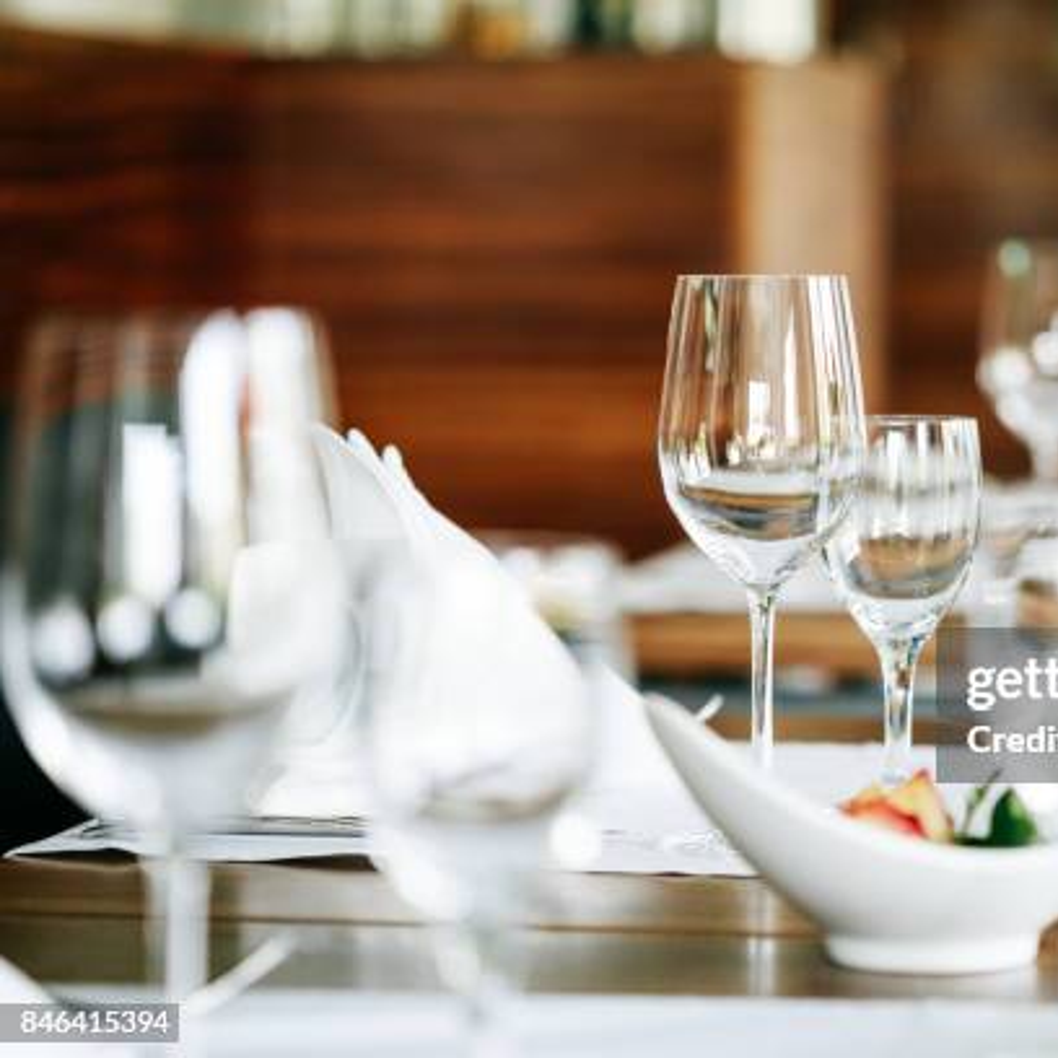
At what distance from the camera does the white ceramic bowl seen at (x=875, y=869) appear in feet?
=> ~4.1 feet.
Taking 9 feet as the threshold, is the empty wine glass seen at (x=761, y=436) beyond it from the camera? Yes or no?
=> No.
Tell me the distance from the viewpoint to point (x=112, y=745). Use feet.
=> ~3.5 feet.
